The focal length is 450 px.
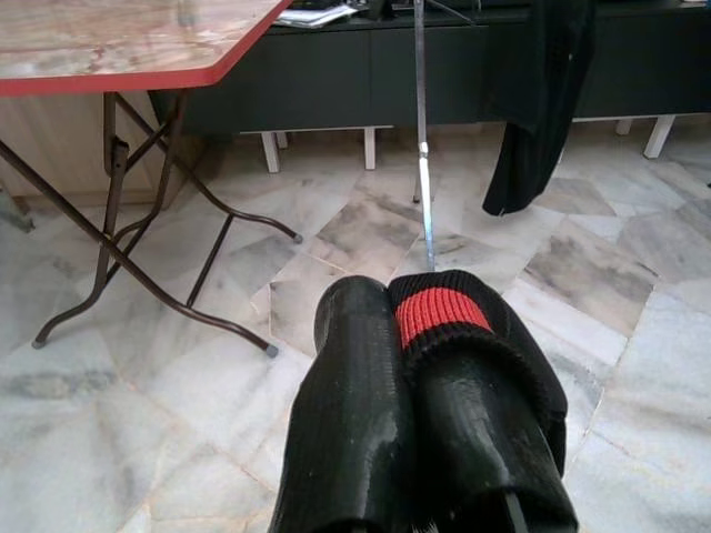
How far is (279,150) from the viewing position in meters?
1.928

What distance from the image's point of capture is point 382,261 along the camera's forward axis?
1.312 m

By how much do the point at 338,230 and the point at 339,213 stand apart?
9.8 centimetres

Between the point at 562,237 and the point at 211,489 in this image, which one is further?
the point at 562,237

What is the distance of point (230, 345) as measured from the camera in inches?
42.78

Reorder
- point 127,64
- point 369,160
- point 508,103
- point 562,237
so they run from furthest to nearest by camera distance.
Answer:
point 369,160, point 562,237, point 508,103, point 127,64

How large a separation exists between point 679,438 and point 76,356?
51.53 inches

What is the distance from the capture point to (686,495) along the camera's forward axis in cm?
78.0

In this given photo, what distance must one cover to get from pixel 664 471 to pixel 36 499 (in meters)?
1.139

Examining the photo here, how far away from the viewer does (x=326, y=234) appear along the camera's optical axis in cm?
142.8

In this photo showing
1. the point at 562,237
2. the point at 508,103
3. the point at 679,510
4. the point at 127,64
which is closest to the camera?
the point at 127,64

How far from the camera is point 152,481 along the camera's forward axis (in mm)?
843

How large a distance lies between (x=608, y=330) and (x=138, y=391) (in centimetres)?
108.0

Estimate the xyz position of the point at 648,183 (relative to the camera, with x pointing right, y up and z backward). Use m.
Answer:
(0.998, 0.284, -1.567)

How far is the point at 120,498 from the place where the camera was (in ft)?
2.701

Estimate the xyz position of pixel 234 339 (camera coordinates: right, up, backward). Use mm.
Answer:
(-303, -179, -1105)

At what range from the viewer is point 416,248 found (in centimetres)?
135.2

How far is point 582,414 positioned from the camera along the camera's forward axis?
90.3 centimetres

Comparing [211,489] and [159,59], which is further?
[211,489]

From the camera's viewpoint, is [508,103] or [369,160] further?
[369,160]

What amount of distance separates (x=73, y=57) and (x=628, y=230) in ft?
4.668

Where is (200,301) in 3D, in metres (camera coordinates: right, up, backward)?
(-0.425, -0.096, -1.215)

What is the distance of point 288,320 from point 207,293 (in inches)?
10.30
